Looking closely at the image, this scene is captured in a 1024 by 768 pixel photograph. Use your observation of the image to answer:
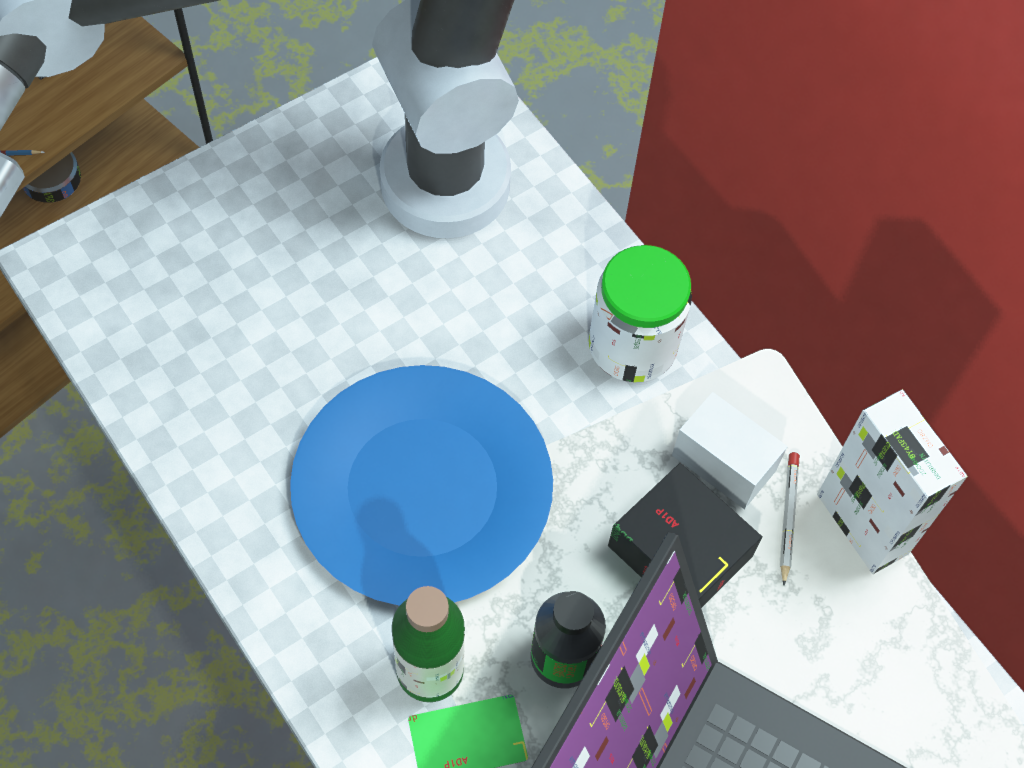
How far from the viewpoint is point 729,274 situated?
1993 millimetres

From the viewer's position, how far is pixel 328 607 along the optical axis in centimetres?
124.1

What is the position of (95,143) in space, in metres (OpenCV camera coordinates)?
(-0.617, -0.356, 2.254)

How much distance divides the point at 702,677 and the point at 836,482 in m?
0.198

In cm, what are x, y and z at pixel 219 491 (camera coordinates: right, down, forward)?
(-24.7, 9.1, 128.4)

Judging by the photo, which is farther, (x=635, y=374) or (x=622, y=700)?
(x=635, y=374)

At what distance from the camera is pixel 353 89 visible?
1479 millimetres

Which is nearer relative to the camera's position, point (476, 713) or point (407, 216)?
point (476, 713)

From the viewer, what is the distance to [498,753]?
46.87 inches

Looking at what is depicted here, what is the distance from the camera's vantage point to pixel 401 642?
1110mm

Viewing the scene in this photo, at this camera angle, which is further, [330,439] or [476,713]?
[330,439]

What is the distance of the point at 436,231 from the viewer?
1391mm

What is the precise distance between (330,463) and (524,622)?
212 mm

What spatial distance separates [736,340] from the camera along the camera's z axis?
6.813ft

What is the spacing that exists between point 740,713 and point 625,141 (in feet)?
5.081

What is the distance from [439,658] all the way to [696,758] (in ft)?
0.746

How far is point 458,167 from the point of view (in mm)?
1349
